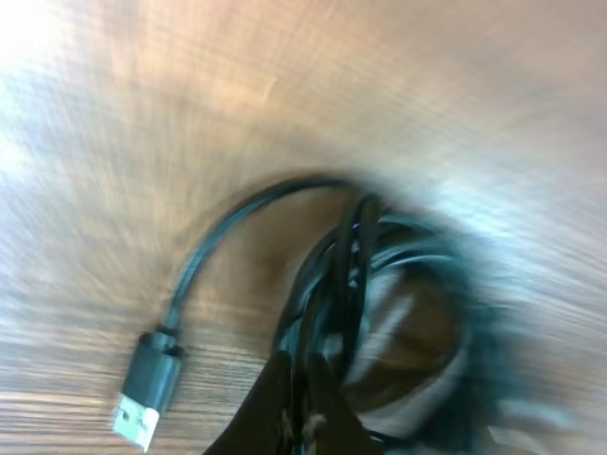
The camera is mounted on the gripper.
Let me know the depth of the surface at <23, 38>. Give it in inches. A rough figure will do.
4 inches

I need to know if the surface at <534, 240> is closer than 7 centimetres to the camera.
no

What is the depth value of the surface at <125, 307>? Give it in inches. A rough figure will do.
4 inches

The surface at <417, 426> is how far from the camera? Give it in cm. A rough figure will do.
16 centimetres

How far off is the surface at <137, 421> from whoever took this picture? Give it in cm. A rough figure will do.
11 centimetres

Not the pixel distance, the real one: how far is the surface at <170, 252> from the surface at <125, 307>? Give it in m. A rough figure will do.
0.02 metres

